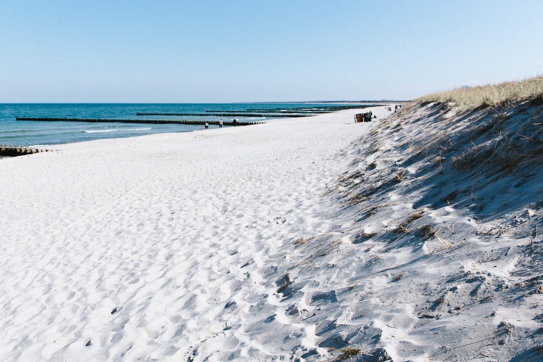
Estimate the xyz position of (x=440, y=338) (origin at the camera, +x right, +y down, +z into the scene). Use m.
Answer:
(1.07, 0.99, 2.09)

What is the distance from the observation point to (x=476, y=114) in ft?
22.8

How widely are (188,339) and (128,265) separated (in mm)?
2509

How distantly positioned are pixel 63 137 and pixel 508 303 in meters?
40.6

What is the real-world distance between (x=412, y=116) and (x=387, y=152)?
557 cm

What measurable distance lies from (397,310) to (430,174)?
11.3ft

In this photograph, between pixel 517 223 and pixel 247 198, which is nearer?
pixel 517 223

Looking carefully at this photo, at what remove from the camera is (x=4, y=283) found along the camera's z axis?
4941 mm

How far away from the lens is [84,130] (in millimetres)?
41750

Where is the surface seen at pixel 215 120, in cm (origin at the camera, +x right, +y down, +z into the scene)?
(-1043, -1115, 6144)

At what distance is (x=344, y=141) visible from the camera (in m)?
16.7

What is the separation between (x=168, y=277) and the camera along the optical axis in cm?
443

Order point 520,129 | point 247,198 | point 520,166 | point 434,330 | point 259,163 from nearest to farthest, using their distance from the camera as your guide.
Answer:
point 434,330, point 520,166, point 520,129, point 247,198, point 259,163

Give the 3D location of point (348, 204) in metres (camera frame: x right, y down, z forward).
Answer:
(1.32, 0.41, 5.69)

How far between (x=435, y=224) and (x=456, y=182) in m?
1.34

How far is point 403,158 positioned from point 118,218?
6.35m

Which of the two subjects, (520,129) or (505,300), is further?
(520,129)

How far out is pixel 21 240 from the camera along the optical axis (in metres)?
6.61

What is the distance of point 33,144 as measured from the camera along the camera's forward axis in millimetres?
28688

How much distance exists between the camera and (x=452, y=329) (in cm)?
212

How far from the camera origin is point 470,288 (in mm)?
2447

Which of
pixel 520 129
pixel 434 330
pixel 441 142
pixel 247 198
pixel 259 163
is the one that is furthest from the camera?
pixel 259 163

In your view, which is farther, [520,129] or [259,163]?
[259,163]
